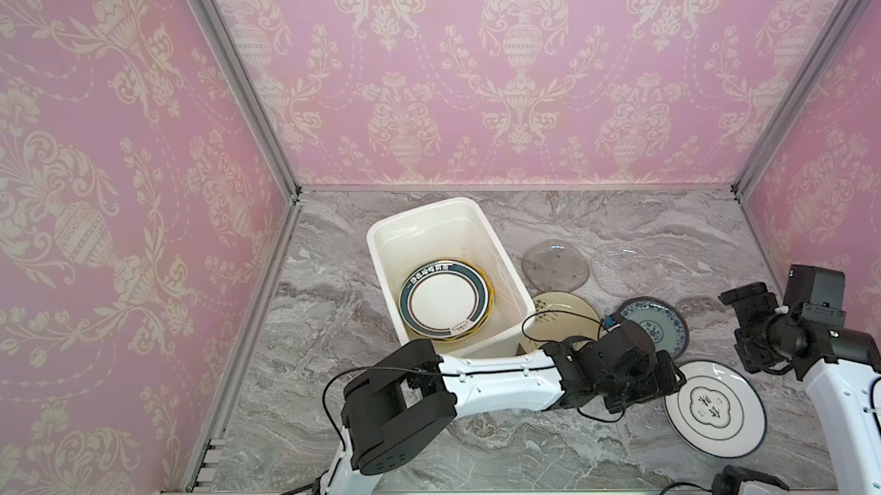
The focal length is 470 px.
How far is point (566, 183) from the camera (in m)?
1.28
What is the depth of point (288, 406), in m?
0.88
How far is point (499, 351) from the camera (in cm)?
76.8
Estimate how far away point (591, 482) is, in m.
0.80
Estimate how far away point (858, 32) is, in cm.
90.1
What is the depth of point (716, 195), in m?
1.23
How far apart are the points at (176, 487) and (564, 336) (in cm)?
74.3
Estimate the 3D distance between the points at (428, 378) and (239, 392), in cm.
60.6
